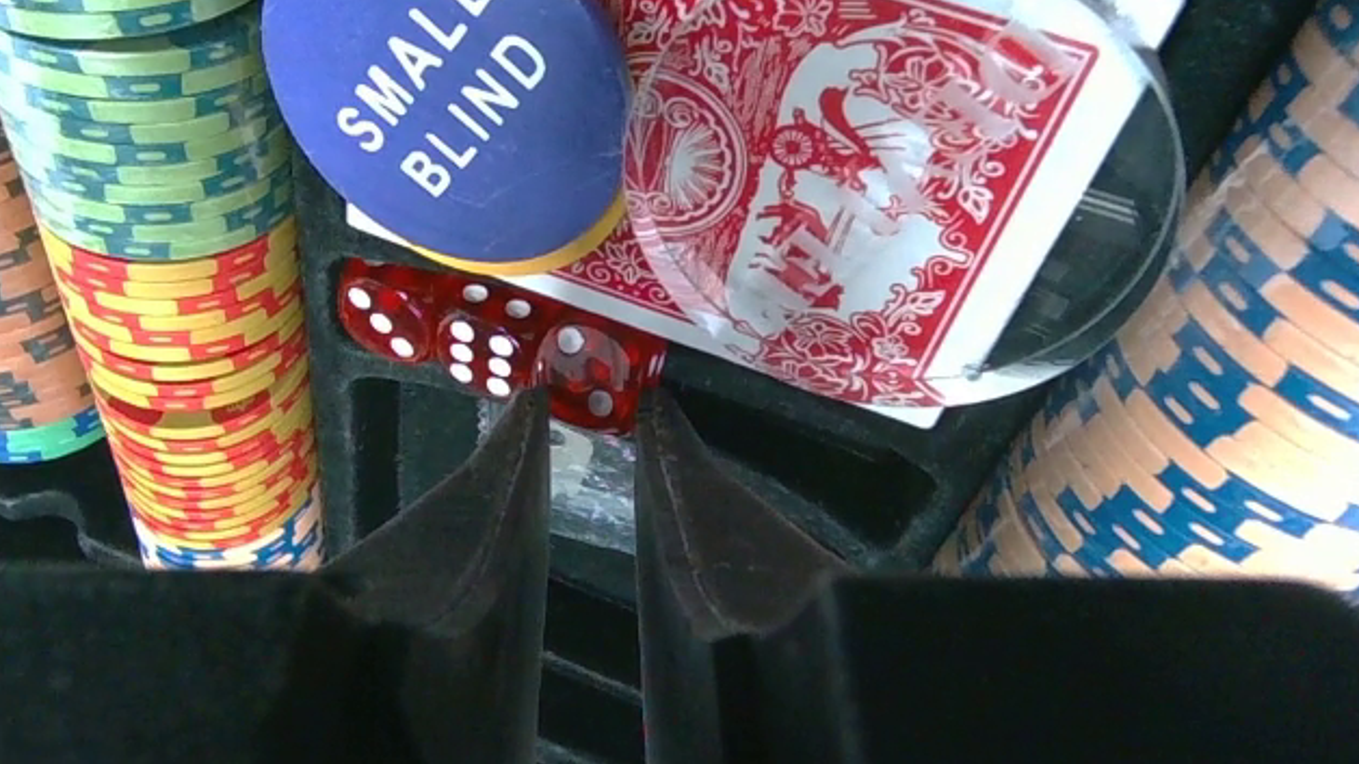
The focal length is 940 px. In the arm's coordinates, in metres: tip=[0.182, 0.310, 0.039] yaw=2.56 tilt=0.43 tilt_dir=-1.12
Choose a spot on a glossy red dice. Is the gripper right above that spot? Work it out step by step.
Glossy red dice: pixel (487, 336)
Going straight down, the gripper lands at: (594, 403)
Offset right in the image: about -0.018 m
Offset up in the image: about 0.009 m
Image right, in the arm's axes = (cos(yaw), sin(yaw)) = (cos(2.56), sin(2.56)) = (-0.836, 0.549)
Image up, in the arm's axes = (-sin(yaw), cos(yaw)) = (-0.549, -0.836)
Move = offset right * image right + offset up * image up = -0.018 * (-0.836, 0.549) + 0.009 * (-0.549, -0.836) = (0.010, -0.017) m
New position = tip + move = (0.182, 0.310) + (0.010, -0.017) = (0.192, 0.293) m
Length of the move = sqrt(0.010^2 + (-0.017)^2) = 0.01972 m
Lined up (within 0.02 m)? 0.01972 < 0.02, so yes
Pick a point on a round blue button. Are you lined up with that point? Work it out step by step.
Round blue button: pixel (444, 81)
Going straight down, the gripper lands at: (594, 403)
Offset right in the image: about -0.014 m
Offset up in the image: about 0.058 m
Image right, in the arm's axes = (cos(yaw), sin(yaw)) = (cos(2.56), sin(2.56)) = (-0.836, 0.549)
Image up, in the arm's axes = (-sin(yaw), cos(yaw)) = (-0.549, -0.836)
Move = offset right * image right + offset up * image up = -0.014 * (-0.836, 0.549) + 0.058 * (-0.549, -0.836) = (-0.020, -0.056) m
New position = tip + move = (0.182, 0.310) + (-0.020, -0.056) = (0.162, 0.254) m
Length of the move = sqrt((-0.020)^2 + (-0.056)^2) = 0.059 m
Lined up (within 0.02 m)? 0.059 >= 0.02, so no
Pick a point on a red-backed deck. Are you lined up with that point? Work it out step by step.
Red-backed deck: pixel (812, 167)
Going straight down, the gripper lands at: (594, 403)
Offset right in the image: about 0.029 m
Offset up in the image: about 0.053 m
Image right, in the arm's axes = (cos(yaw), sin(yaw)) = (cos(2.56), sin(2.56)) = (-0.836, 0.549)
Image up, in the arm's axes = (-sin(yaw), cos(yaw)) = (-0.549, -0.836)
Move = offset right * image right + offset up * image up = 0.029 * (-0.836, 0.549) + 0.053 * (-0.549, -0.836) = (-0.053, -0.028) m
New position = tip + move = (0.182, 0.310) + (-0.053, -0.028) = (0.129, 0.282) m
Length of the move = sqrt((-0.053)^2 + (-0.028)^2) = 0.060 m
Lined up (within 0.02 m)? 0.060 >= 0.02, so no
